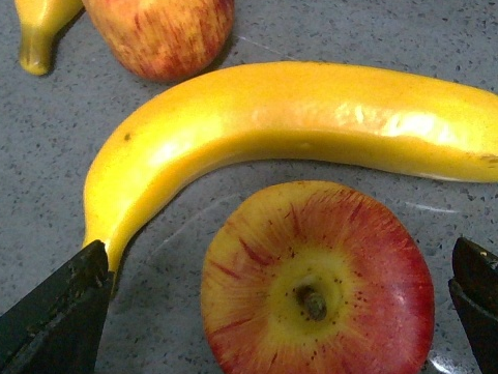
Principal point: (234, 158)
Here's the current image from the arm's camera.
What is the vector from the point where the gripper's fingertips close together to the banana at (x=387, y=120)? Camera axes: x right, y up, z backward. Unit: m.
(0.047, 0.035, -0.048)
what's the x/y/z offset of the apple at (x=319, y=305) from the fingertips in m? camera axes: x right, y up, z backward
(0.013, -0.016, -0.003)
